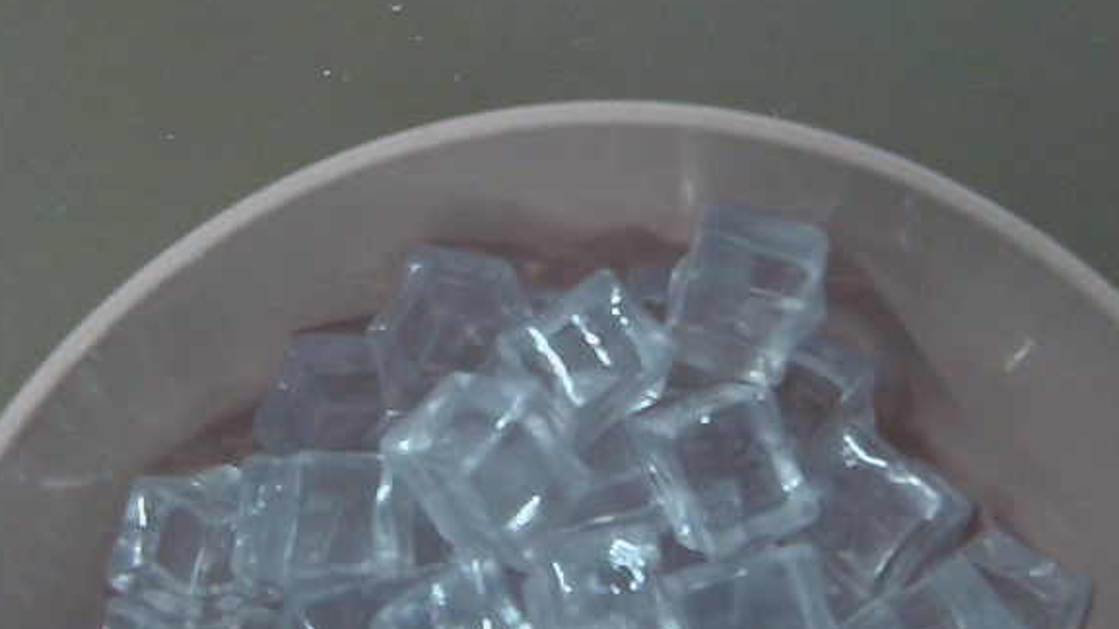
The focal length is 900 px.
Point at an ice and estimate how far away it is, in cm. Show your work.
Position in the image: (746, 305)
Edge pixels: (727, 376), (769, 214)
Size in pixels = sqrt((769 - 727)^2 + (376 - 214)^2) = 167 px
True size: about 2.8 cm
Depth = focal length * true size / size in pixels = 900 * 2.8 / 167 = 15.1 cm
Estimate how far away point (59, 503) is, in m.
0.14
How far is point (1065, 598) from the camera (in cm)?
15.6
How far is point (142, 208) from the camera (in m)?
0.23
